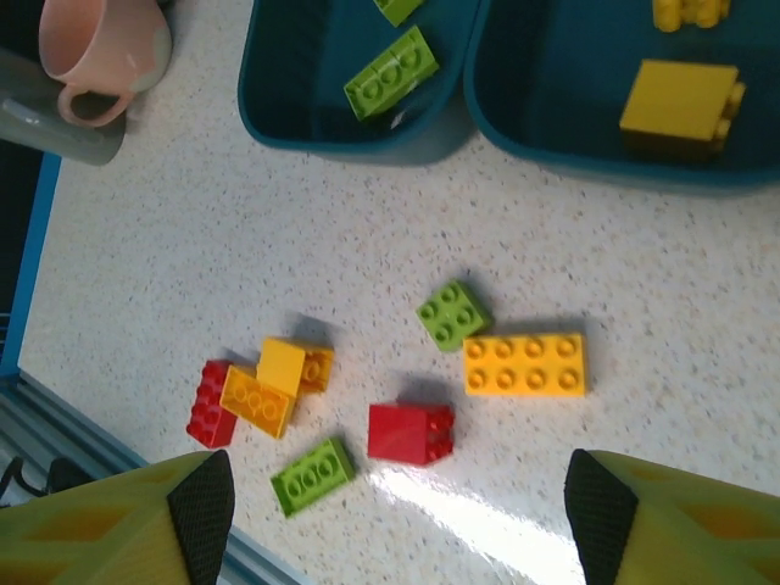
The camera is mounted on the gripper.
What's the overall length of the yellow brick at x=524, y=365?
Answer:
~63 mm
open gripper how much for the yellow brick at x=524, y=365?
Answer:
~30 mm
